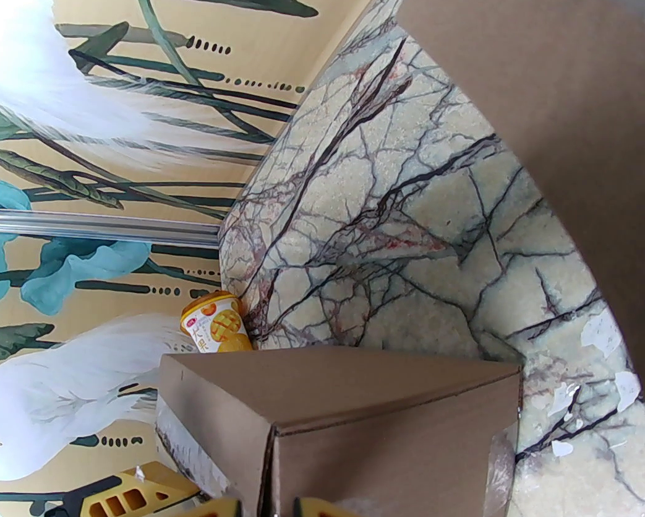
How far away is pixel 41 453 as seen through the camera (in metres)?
0.509

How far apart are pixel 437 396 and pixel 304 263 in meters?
0.322

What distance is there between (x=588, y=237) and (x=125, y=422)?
0.729 m

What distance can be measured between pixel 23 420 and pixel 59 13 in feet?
2.035

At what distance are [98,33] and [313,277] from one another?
1.241ft

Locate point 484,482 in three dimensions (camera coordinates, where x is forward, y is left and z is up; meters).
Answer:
(0.186, -0.092, -0.118)

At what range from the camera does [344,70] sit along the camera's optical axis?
0.425 metres

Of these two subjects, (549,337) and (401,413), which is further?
(549,337)

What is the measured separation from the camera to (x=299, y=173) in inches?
19.83

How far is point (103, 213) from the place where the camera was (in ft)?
2.290

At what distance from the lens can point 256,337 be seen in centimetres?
57.9

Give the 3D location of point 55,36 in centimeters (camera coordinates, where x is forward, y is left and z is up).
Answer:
(34.7, 29.5, 26.4)

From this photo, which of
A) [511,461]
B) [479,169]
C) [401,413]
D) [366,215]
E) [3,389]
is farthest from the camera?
[3,389]

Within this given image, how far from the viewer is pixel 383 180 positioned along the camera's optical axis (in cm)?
36.4

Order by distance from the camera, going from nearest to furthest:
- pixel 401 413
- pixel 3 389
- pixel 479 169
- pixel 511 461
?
pixel 401 413, pixel 511 461, pixel 479 169, pixel 3 389

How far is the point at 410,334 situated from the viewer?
32.0 centimetres

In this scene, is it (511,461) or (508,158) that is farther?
(508,158)

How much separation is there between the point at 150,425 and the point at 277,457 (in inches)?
24.68

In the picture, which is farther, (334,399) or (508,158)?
(508,158)

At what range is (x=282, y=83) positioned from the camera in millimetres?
513

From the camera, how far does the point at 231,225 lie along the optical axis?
2.304 feet

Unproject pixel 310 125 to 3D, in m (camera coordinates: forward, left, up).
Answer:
(0.487, 0.012, 0.161)

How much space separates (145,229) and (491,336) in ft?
2.253
